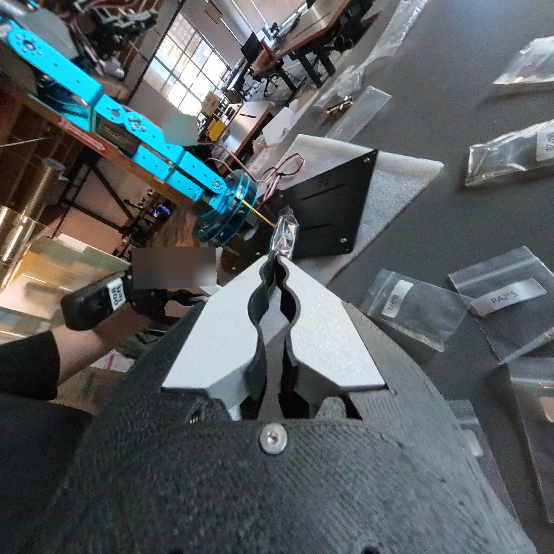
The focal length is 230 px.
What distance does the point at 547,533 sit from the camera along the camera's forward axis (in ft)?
0.297

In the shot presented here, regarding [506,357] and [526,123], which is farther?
[526,123]

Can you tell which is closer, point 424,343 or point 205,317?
point 205,317

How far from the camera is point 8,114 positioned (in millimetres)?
3674

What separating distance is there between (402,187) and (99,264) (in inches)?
159.18

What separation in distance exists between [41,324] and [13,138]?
169.22 inches

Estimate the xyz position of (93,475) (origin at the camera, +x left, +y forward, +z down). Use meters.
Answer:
(0.038, 0.048, 0.041)

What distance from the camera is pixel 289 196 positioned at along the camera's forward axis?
34.1cm

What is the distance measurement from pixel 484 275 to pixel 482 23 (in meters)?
0.283

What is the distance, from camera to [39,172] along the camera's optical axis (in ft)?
14.950

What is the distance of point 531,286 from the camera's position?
0.407 ft

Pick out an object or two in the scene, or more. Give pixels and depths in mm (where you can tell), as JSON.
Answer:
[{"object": "desk", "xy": [434, 233], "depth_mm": 175}, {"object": "small clear bag", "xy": [284, 237]}, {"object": "black plate", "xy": [326, 209], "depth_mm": 265}, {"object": "foam sheet", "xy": [404, 179], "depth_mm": 213}]

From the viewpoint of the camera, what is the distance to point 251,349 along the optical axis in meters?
0.075

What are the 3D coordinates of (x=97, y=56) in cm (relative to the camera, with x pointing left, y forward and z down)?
(18.9, 24.4, -23.1)

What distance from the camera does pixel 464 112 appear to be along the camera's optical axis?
0.203 m

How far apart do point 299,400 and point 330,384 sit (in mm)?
146

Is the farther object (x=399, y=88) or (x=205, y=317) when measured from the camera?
(x=399, y=88)

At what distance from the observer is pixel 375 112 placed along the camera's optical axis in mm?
294
